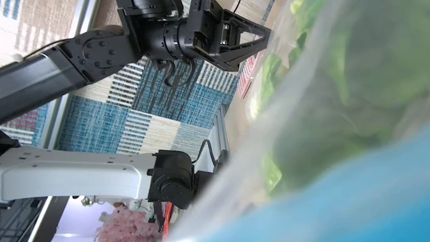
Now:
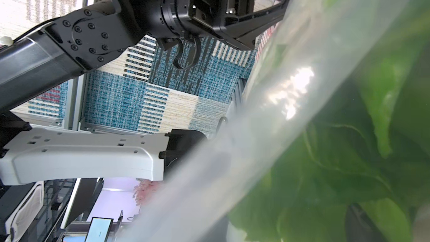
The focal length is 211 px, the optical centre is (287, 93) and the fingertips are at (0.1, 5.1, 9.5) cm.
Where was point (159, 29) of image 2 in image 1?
[158, 51]
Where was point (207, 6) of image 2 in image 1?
[205, 38]
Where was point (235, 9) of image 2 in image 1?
[227, 41]
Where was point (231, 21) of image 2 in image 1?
[224, 49]
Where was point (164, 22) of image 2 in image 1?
[165, 47]
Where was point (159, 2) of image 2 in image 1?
[162, 31]
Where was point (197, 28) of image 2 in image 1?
[194, 53]
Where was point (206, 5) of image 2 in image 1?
[204, 37]
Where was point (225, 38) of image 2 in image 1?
[216, 62]
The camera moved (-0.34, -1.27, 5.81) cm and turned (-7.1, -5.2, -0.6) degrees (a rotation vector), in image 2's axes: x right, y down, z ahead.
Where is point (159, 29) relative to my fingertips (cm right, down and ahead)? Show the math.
Match in image 1: (158, 51)
Lens distortion: small
With the camera's turn undone = (158, 51) rotated by (7.1, 5.2, 0.6) degrees = (180, 25)
Disparity in x = 180 − 159 = 21 px
Pixels from centre = 180 − 287 = -107 px
Depth = (focal length × move right − pixels from centre × move ahead) ÷ disparity = (211 × (-0.34) − (-107) × 5.81) ÷ 21 = (-71.74 − (-621.67)) ÷ 21 = 549.93 ÷ 21 = 26.2 cm
Right of the camera ≈ -16.0 cm
Down from the camera ≈ -7.4 cm
Offset = (right, down, depth) − fingertips = (-16.0, -7.4, 26.2) − (0.1, 5.1, 9.5) = (-16.1, -12.5, 16.7) cm
Between the fingers? no
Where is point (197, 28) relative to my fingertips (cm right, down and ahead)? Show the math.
Match in image 1: (194, 53)
Lens distortion: small, but non-square pixels can throw off triangulation
Estimated depth ≈ 22.0 cm
Right of the camera ≈ -9.5 cm
Down from the camera ≈ -6.4 cm
Offset = (right, down, depth) − fingertips = (-9.5, -6.4, 22.0) − (0.1, 5.1, 9.5) = (-9.6, -11.5, 12.5) cm
Between the fingers? no
